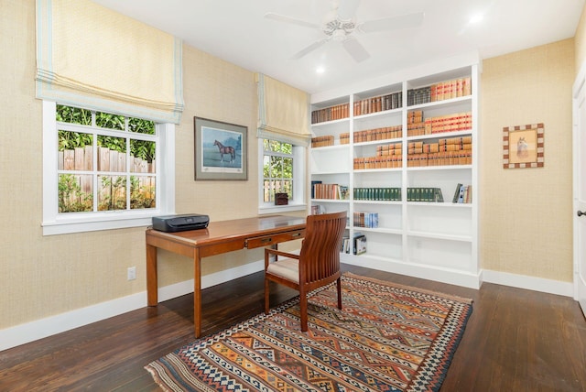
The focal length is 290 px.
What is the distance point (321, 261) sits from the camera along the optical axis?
7.79 ft

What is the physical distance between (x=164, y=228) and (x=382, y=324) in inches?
78.4

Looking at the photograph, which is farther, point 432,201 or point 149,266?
point 432,201

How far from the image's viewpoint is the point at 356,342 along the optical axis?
206 cm

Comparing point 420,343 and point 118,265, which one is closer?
point 420,343

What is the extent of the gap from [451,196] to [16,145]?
4.27m

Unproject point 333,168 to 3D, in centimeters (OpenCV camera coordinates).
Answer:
(67, -46, 477)

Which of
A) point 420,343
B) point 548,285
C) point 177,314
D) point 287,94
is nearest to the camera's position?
point 420,343

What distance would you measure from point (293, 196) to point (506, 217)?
2814 millimetres

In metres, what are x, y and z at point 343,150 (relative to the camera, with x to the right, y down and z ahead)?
(0.82, -0.73, 4.66)

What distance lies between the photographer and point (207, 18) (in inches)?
102

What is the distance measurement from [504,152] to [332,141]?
7.25 feet

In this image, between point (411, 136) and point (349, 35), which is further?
point (411, 136)

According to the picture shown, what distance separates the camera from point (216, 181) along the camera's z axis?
3.39 m

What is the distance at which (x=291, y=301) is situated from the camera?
2805mm

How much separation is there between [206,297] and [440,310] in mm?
2233

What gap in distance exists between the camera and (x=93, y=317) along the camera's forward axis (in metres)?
2.40

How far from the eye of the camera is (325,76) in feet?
12.8

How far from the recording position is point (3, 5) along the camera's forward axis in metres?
1.99

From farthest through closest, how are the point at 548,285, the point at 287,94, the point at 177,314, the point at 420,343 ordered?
the point at 287,94, the point at 548,285, the point at 177,314, the point at 420,343

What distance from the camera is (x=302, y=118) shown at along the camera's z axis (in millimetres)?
4496

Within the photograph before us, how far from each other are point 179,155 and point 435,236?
122 inches

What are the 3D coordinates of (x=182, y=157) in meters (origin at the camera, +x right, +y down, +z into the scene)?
(-1.16, -0.40, 3.04)
